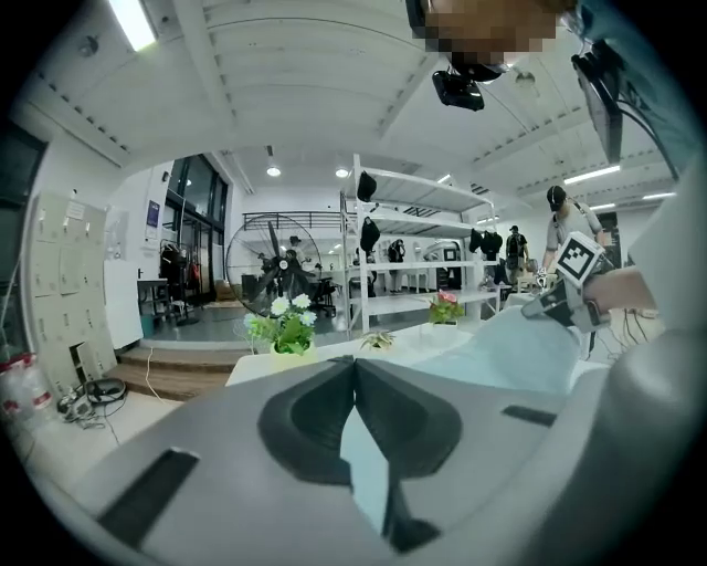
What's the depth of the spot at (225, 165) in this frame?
4114 millimetres
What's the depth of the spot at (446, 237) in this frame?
2258 millimetres
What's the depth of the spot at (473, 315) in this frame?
2323 millimetres
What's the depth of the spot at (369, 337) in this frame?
379 millimetres
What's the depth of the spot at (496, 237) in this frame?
1705 millimetres
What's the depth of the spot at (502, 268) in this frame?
1783 millimetres
